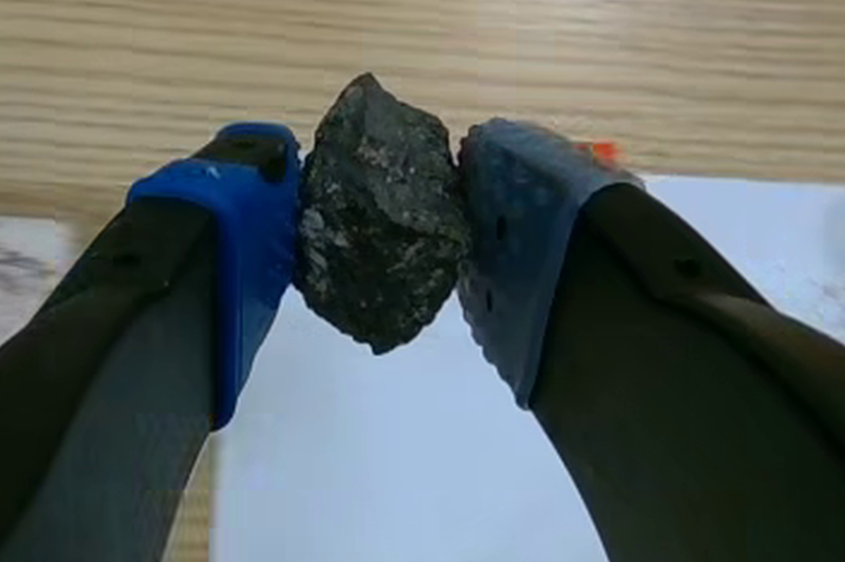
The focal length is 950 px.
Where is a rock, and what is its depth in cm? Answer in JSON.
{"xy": [375, 198], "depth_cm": 12.1}
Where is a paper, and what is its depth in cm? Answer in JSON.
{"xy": [382, 531], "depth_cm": 20.0}
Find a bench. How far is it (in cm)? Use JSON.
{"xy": [241, 27], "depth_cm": 21.0}
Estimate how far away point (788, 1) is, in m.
0.21
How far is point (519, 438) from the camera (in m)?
0.20
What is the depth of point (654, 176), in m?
0.20
